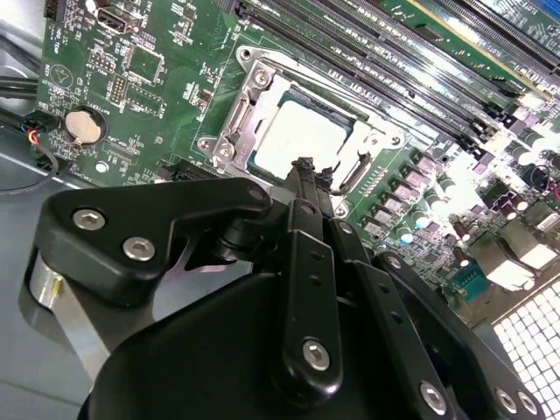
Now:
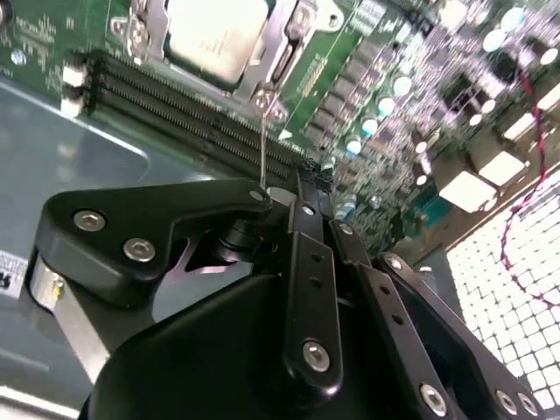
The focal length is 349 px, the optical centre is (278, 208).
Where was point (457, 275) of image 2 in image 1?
[509, 349]
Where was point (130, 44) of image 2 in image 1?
[216, 158]
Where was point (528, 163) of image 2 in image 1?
[557, 250]
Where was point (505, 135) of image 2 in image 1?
[535, 226]
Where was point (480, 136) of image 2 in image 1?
[512, 225]
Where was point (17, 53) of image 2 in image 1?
[102, 163]
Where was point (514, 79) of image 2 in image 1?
[545, 188]
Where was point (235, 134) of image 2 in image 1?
hidden
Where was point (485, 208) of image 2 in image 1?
[525, 288]
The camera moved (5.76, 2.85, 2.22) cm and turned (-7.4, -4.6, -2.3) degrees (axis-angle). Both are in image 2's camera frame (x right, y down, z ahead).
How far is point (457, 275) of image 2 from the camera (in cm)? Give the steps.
Same point in image 1: (509, 349)
Lens distortion: small
Corrected for the turn = (509, 349) rotated by (7.4, 4.6, 2.3) degrees = (535, 315)
Disparity in x = 535 - 457 = 78 px
Pixels from centre = 535 - 278 = 257 px
Depth = (focal length · move right - pixels from centre · move ahead) / disparity = (349 · 5.76 - 257 · 2.22) / 78 = (2010.24 - 570.54) / 78 = 1439.7 / 78 = 18.5 cm
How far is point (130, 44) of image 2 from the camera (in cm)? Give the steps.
Same point in image 1: (216, 158)
Lens distortion: small
Corrected for the turn = (216, 158) rotated by (7.4, 4.6, 2.3) degrees = (246, 110)
Disparity in x = 246 - 130 = 116 px
Pixels from centre = 246 - 278 = -32 px
Depth = (focal length · move right - pixels from centre · move ahead) / disparity = (349 · 5.76 - (-32) · 2.22) / 116 = (2010.24 - (-71.04)) / 116 = 2081.28 / 116 = 17.9 cm
